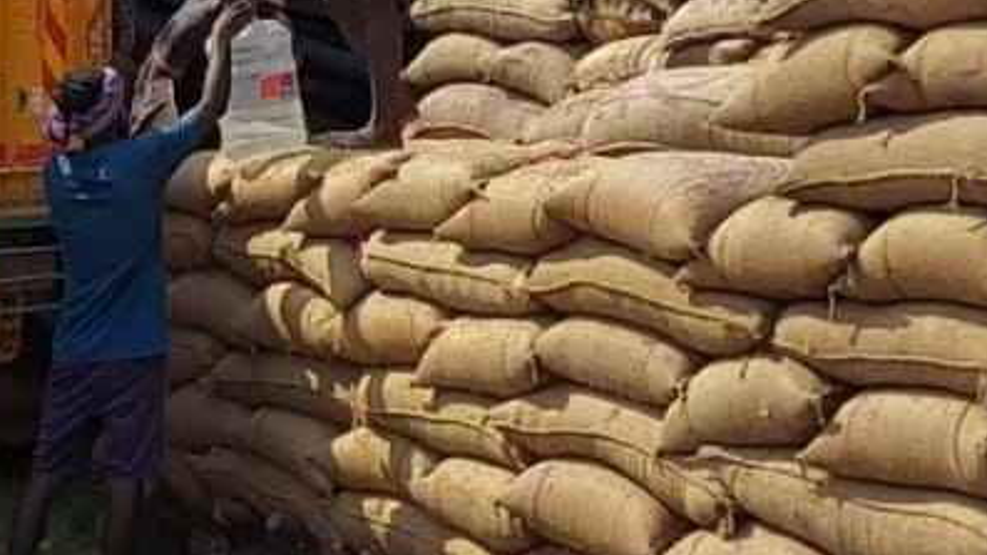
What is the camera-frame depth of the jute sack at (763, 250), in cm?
444.5
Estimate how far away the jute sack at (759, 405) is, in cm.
445.7
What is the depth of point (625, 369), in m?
4.836
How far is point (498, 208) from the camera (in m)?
5.164
